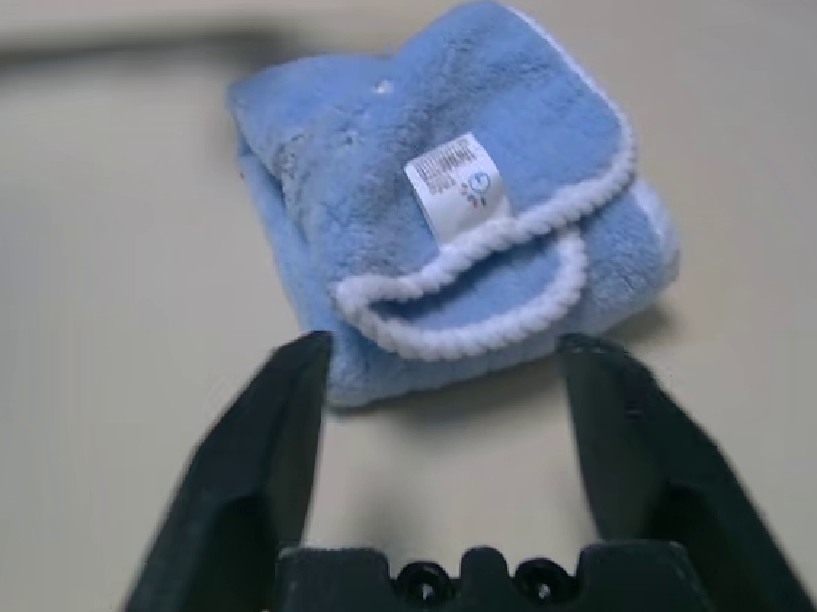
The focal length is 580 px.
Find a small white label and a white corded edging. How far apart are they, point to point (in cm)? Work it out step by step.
Small white label: pixel (452, 185), depth ≈ 16.4 cm
White corded edging: pixel (483, 337), depth ≈ 15.5 cm
Difference across the image ≈ 4.4 cm
Depth difference = 16.4 - 15.5 = 0.9 cm
Distance = sqrt(difference across the image^2 + depth difference^2) = sqrt(4.4^2 + 0.9^2) = 4.5 cm
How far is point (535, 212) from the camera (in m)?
0.17
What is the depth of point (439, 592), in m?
0.07
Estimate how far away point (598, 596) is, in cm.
6.1
